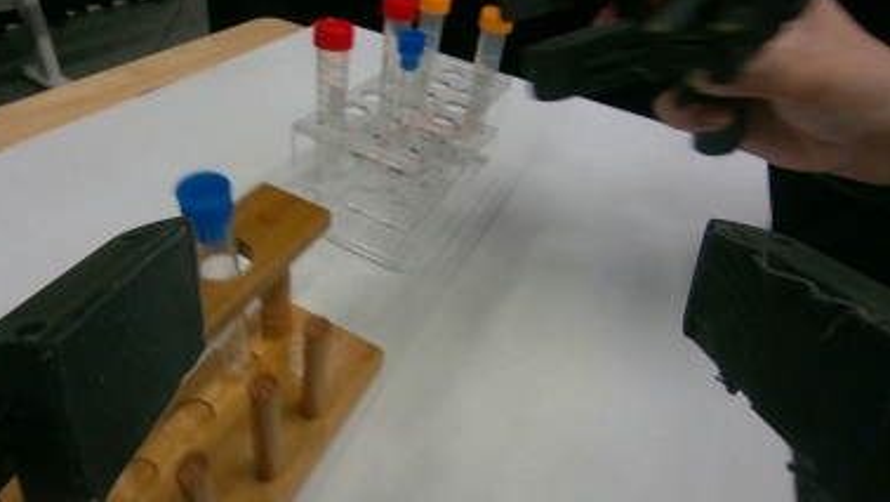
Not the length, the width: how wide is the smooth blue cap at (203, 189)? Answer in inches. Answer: Around 0.6 inches, I'd say.
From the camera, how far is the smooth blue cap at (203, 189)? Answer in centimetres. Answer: About 15.4 centimetres from the camera.
